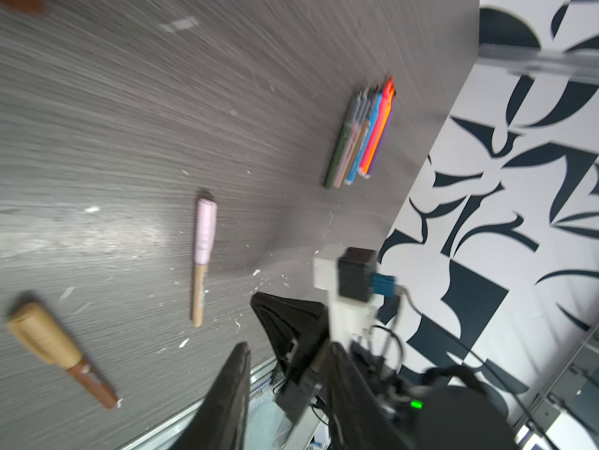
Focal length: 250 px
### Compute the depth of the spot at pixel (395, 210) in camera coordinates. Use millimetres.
~684 millimetres

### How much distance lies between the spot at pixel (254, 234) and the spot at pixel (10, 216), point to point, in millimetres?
~186 millimetres

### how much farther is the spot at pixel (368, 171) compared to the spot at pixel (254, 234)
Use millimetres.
~128 millimetres

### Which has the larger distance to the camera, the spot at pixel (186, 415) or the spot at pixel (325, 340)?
the spot at pixel (186, 415)

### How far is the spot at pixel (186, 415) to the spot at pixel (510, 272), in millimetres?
~729 millimetres

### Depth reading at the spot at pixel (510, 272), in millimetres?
~633 millimetres

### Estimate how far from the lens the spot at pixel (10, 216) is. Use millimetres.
~120 millimetres

